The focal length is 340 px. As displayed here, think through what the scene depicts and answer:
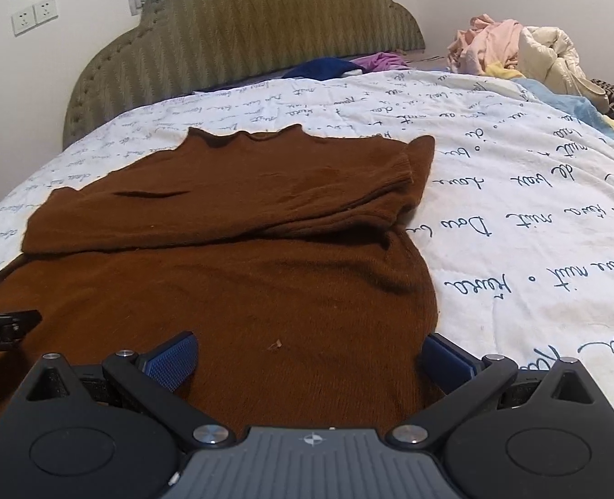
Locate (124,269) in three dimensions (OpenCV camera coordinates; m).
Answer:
(-0.144, 0.015, 0.239)

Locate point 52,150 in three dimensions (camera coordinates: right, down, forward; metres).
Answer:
(-0.920, -0.363, 0.933)

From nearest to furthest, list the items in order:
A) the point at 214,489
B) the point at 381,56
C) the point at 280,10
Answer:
1. the point at 214,489
2. the point at 381,56
3. the point at 280,10

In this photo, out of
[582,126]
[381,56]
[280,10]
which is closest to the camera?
[582,126]

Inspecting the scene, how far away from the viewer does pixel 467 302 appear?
0.18 m

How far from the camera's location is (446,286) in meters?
0.20

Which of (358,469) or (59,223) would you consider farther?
(59,223)

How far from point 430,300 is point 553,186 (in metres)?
0.21

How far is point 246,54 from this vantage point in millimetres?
1253

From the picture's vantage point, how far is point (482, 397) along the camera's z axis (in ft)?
0.22

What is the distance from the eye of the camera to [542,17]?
1.26m

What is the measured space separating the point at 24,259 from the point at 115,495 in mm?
362

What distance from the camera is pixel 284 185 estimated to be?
303mm

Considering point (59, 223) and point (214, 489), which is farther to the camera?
point (59, 223)

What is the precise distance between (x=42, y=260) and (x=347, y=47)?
1.76 metres

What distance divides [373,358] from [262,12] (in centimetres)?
151.6

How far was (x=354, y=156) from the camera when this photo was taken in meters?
0.35

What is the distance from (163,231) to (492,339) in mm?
252

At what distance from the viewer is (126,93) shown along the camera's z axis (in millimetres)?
1010

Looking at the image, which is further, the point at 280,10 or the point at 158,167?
the point at 280,10

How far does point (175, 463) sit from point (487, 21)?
1351 mm

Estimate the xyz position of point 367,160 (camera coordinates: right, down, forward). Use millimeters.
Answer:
(63, -93, 342)

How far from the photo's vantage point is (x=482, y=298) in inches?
7.20
